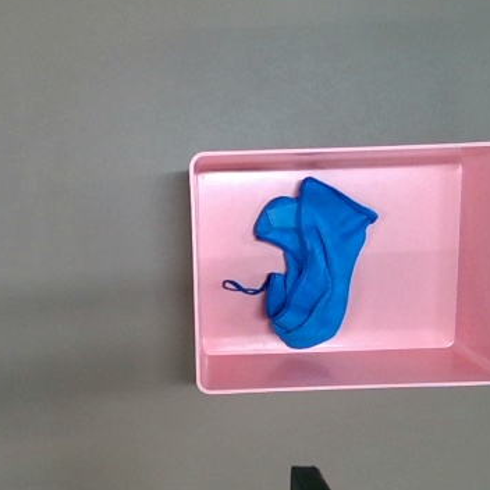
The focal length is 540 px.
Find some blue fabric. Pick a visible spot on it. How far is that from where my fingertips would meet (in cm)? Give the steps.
Where the fingertips would meet: at (132, 478), depth: about 16.4 cm
Blue fabric: at (318, 227), depth: about 59.6 cm
Ahead = object depth - fingertip depth = 59.6 - 16.4 = 43.2 cm
Right of the fingertips: about 17.7 cm
Down from the fingertips: about -12.0 cm
Total distance = sqrt(ahead^2 + right^2 + down^2) = sqrt(43.2^2 + 17.7^2 + (-12.0)^2) = 48.2 cm
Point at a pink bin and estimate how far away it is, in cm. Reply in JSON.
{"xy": [432, 311], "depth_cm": 63.4}
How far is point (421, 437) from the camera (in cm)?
65.8
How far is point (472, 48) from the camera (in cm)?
58.7
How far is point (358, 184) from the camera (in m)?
0.613
